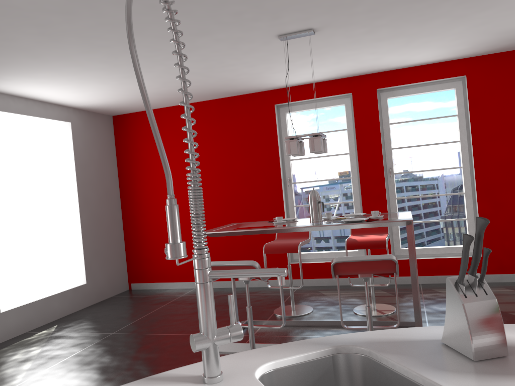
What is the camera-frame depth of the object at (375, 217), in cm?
356.9
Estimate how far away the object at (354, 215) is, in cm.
394.8
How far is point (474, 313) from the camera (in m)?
1.04
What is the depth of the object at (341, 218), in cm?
369.3
